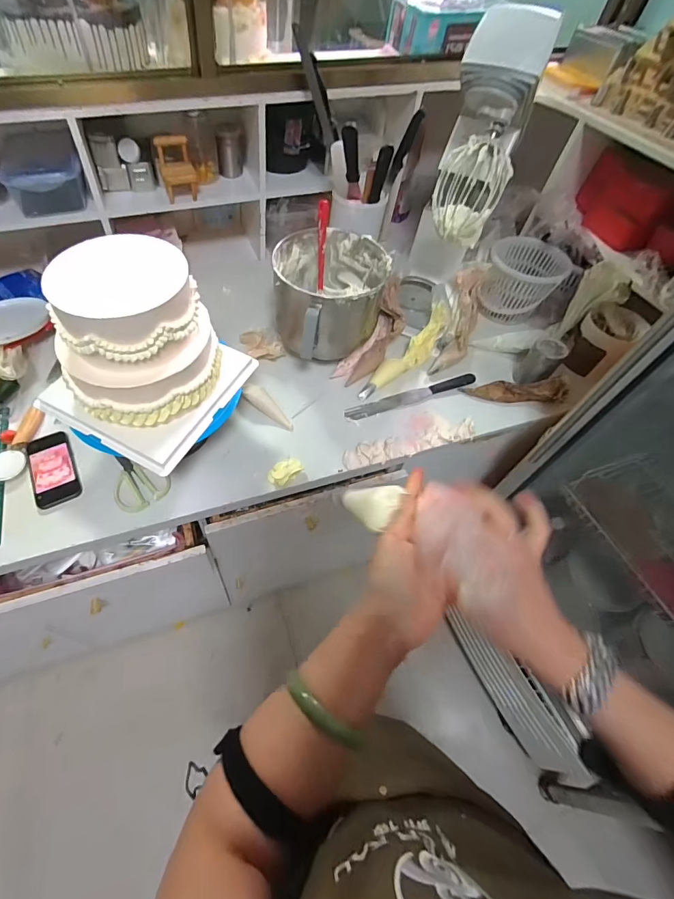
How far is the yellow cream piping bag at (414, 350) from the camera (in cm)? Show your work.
Opposite edges: (448, 285), (364, 400)
Physical size across the line of sight ≈ 31.6 cm
Size in pixels = √((448 - 364)² + (400 - 285)²) = 142 px
Focal length ≈ 400 px
Distance = focal length · physical size / size in pixels = 400 · 31.6 / 142 = 89.0 cm
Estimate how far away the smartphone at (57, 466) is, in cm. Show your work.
Opposite edges: (42, 437), (61, 504)
Physical size across the line of sight ≈ 12.6 cm
Size in pixels = √((61 - 42)² + (504 - 437)²) = 70 px
Distance = focal length · physical size / size in pixels = 400 · 12.6 / 70 = 72.0 cm
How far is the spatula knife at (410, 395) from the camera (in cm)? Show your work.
Opposite edges: (344, 416), (476, 379)
Physical size across the line of sight ≈ 29.2 cm
Size in pixels = √((476 - 344)² + (416 - 379)²) = 137 px
Distance = focal length · physical size / size in pixels = 400 · 29.2 / 137 = 85.3 cm
